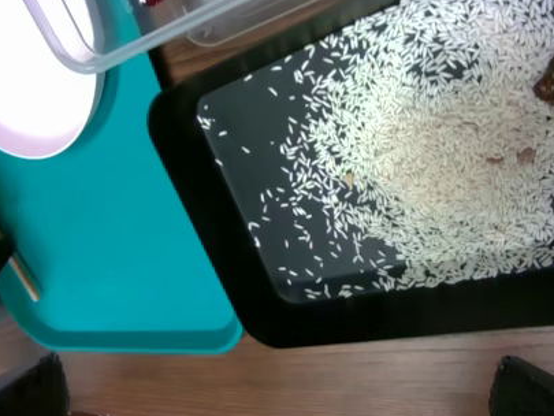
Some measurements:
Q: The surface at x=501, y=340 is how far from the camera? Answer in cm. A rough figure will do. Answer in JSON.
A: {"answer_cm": 28}
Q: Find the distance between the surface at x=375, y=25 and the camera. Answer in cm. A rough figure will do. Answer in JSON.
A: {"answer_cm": 24}
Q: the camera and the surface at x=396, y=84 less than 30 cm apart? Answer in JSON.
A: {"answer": true}
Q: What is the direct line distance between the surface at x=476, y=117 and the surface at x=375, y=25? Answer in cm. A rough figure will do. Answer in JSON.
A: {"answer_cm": 7}
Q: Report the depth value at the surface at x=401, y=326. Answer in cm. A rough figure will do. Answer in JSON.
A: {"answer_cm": 28}
